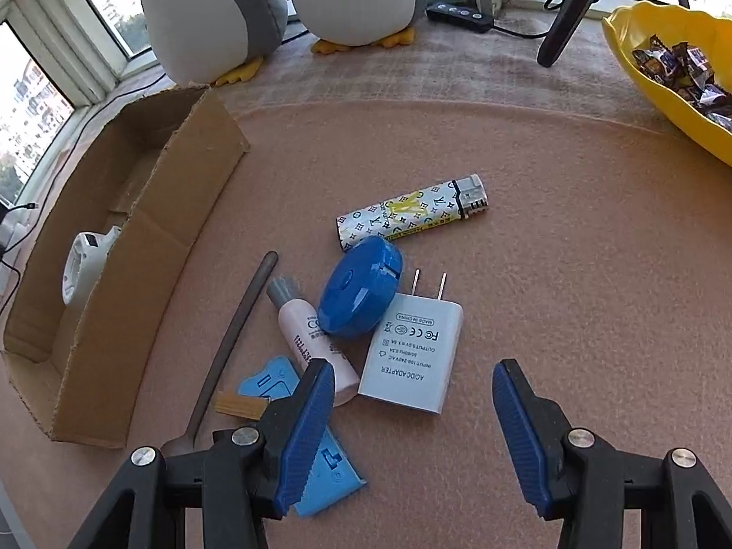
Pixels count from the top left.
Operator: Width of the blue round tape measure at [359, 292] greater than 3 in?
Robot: No.
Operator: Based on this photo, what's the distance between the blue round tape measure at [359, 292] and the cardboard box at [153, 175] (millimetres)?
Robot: 148 mm.
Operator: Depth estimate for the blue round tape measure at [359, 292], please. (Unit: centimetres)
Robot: 14.7 cm.
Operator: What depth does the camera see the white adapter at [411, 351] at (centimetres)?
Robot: 14.4 cm.
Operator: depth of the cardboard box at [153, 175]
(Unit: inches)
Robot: 6.7 in.
